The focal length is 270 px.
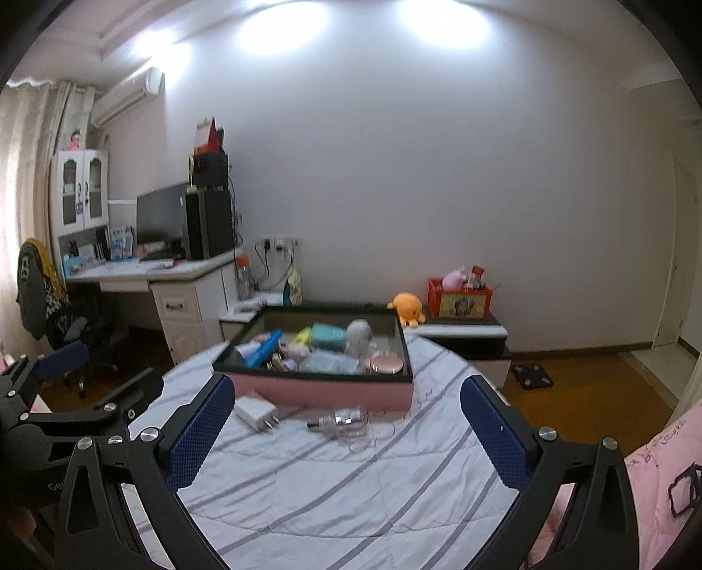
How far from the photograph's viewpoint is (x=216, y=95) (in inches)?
48.42

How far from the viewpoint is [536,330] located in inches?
59.71

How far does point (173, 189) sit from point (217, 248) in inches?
21.45

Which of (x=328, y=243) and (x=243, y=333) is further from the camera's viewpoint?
(x=328, y=243)

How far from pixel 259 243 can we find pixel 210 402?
5.095 ft

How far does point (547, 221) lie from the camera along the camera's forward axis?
1.283 metres

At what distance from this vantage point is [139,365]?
1524 millimetres

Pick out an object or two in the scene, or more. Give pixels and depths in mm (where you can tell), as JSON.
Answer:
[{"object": "clear bottle", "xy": [347, 423]}, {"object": "pink box", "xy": [316, 390], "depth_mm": 338}, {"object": "striped round table", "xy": [334, 496], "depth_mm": 215}, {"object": "orange plush", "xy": [406, 307], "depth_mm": 1255}, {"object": "red crate", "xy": [459, 303], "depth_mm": 1300}, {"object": "white charger", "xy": [257, 412], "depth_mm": 306}]

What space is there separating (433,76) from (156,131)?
191.1cm

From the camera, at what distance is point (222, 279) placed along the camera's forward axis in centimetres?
131.5

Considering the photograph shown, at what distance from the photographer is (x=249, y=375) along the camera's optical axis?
13.39 inches

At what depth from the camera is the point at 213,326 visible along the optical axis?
4.063ft

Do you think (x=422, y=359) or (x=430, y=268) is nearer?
(x=422, y=359)

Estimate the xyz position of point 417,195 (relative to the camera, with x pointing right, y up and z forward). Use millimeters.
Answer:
(388, 564, 1350)

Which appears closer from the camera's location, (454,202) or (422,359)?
(422,359)

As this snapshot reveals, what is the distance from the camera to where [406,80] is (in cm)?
112.5

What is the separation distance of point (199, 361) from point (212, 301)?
0.895 metres

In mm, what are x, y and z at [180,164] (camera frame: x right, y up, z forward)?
(-1111, 917, 1405)
